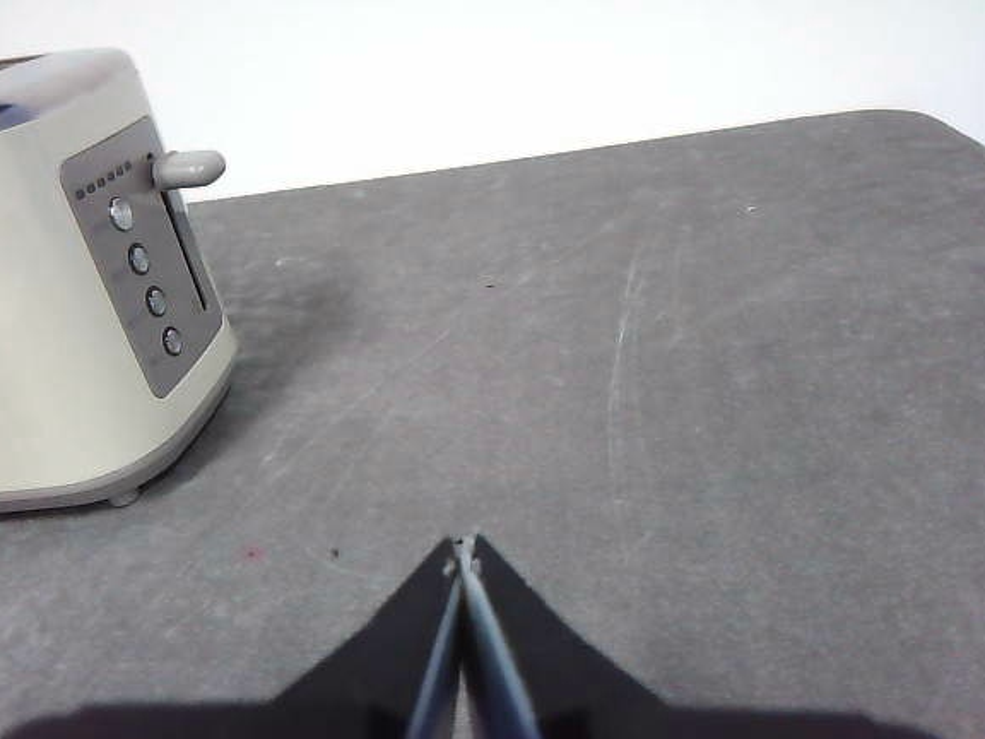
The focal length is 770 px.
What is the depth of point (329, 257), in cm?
60.3
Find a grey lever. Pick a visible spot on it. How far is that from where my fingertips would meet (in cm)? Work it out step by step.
Where the fingertips would meet: at (469, 593), depth ≈ 12.3 cm
Grey lever: at (188, 168), depth ≈ 35.2 cm
Ahead = object depth − fingertip depth = 35.2 − 12.3 = 22.9 cm
Right of the fingertips ≈ -12.6 cm
Down from the fingertips ≈ -13.9 cm
Total distance = √(ahead² + right² + down²) = √(22.9² + (-12.6)² + (-13.9)²) = 29.6 cm
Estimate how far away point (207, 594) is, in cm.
30.9
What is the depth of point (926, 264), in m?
0.443
